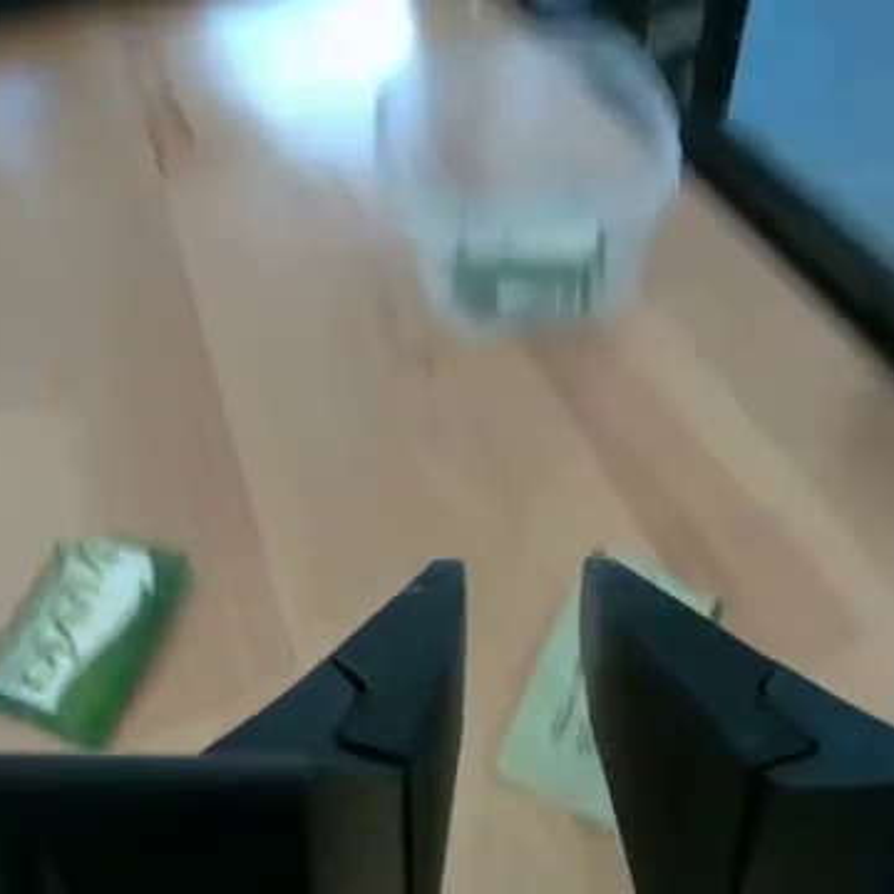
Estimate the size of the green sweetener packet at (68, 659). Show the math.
Actual span ~ 4.9 cm
Edges: (37, 724), (126, 541)
Span in the image = sqrt((126 - 37)**2 + (724 - 541)**2) = 203 px
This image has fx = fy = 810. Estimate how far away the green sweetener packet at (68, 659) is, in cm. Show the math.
Distance = focal length * actual span / span in the image = 810 * 4.9 / 203 = 19.6 cm
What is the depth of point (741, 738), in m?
0.060
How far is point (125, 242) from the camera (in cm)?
31.1
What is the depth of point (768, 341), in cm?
25.0
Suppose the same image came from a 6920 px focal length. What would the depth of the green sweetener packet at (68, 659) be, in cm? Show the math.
Distance = focal length * actual span / span in the image = 6920 * 4.9 / 203 = 167.0 cm
